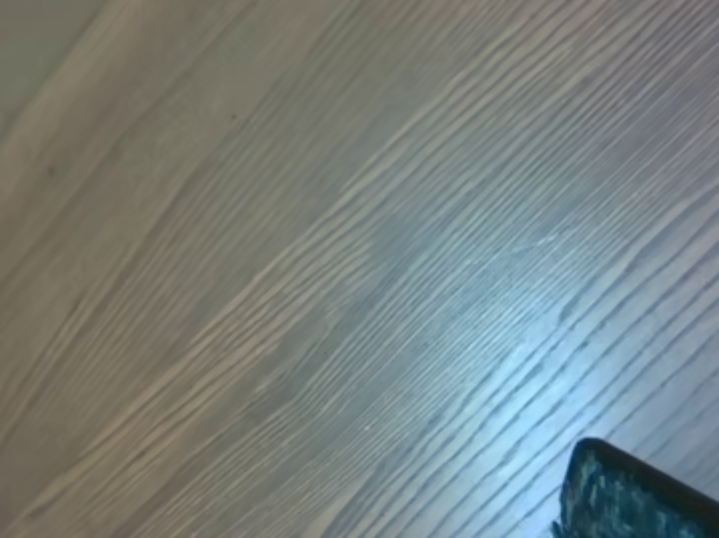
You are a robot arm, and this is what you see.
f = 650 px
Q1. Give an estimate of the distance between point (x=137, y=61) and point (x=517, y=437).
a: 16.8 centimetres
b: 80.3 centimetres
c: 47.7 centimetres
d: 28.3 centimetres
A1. c: 47.7 centimetres

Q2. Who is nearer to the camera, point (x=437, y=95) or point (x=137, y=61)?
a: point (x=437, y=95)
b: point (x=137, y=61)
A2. a: point (x=437, y=95)

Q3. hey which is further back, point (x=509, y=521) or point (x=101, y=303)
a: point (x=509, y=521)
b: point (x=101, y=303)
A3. b: point (x=101, y=303)

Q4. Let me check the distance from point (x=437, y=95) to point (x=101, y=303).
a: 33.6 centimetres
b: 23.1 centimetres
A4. a: 33.6 centimetres

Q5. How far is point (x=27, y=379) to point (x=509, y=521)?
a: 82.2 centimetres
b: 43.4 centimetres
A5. b: 43.4 centimetres

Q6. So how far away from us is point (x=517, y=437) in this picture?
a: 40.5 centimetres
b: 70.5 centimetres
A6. a: 40.5 centimetres

